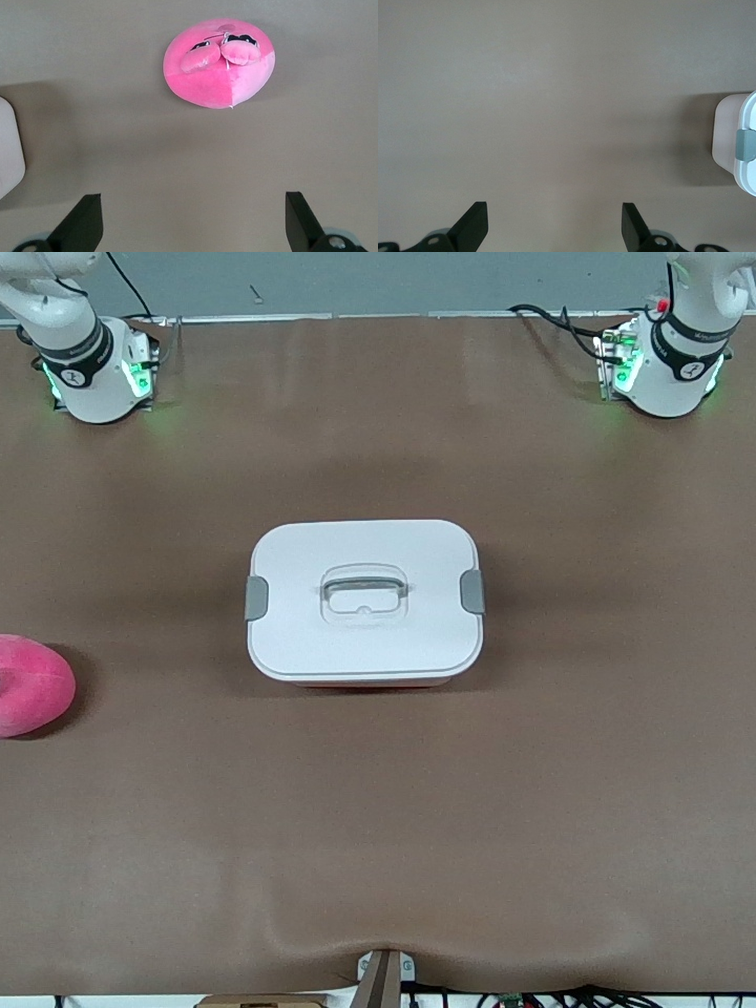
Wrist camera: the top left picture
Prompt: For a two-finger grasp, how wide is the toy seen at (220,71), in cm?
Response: 18.2 cm

